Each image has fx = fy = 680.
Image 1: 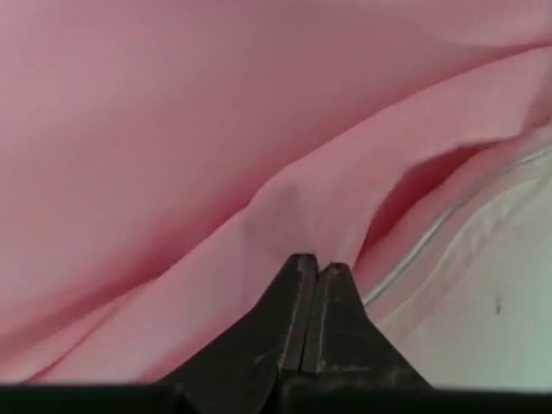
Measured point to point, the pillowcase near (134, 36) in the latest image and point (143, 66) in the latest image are 0.9 cm apart.
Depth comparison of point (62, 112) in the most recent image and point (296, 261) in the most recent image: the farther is point (62, 112) in the most recent image.
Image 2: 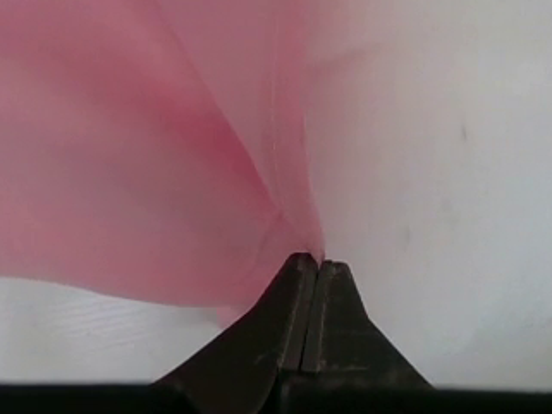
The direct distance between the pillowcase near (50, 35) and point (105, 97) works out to 3.2 cm.
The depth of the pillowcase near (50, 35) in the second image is 28.4 cm.
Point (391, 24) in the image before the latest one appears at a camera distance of 20.9 cm.
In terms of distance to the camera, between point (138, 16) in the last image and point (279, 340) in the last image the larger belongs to point (138, 16) in the last image.
